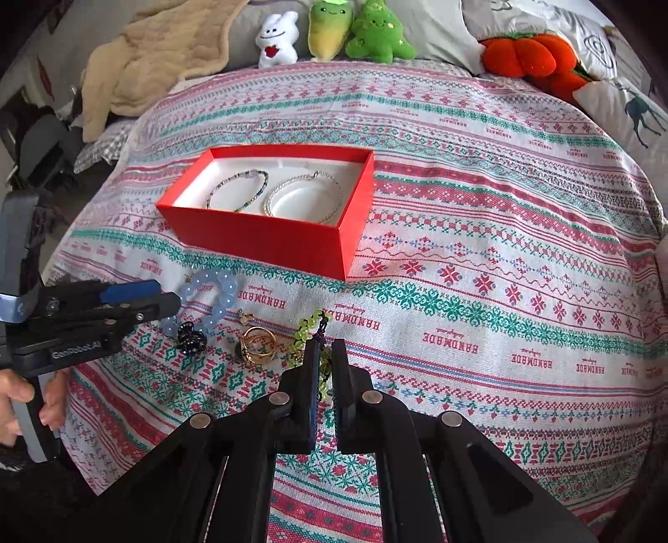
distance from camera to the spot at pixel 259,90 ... 38 centimetres.
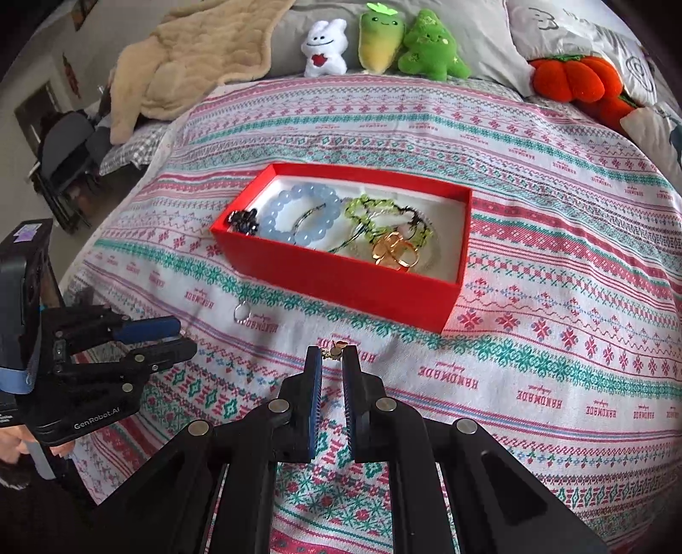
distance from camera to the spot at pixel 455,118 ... 29 centimetres.
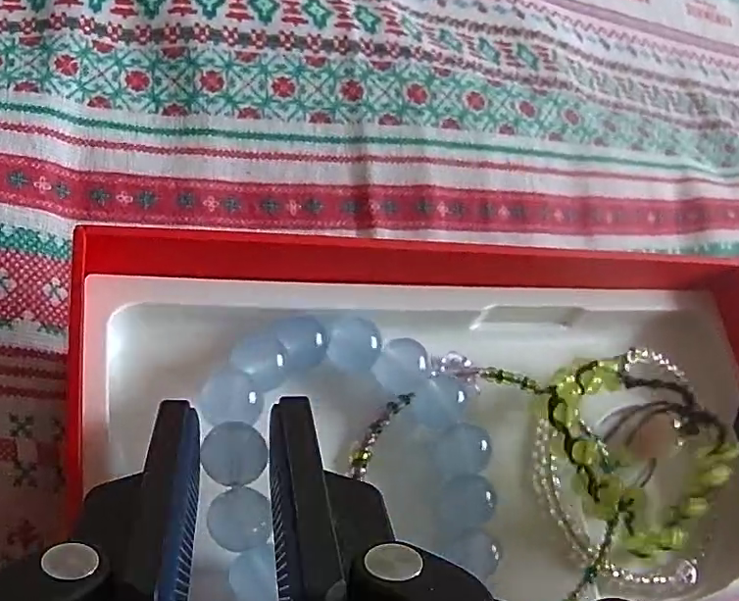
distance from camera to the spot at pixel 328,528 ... 9 centimetres.
